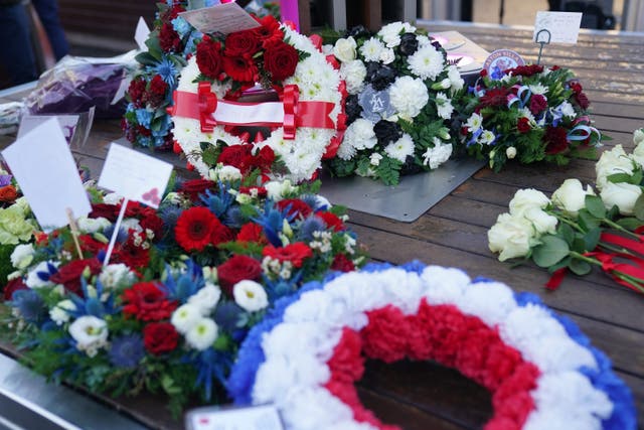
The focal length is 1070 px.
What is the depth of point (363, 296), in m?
1.535
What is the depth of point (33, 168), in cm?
163.9
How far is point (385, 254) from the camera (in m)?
1.904
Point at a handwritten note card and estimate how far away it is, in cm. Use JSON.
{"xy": [135, 175], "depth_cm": 160.5}
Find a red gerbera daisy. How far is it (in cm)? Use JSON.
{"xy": [195, 229], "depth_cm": 175.8}
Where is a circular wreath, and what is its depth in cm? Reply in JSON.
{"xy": [274, 73], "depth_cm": 205.8}
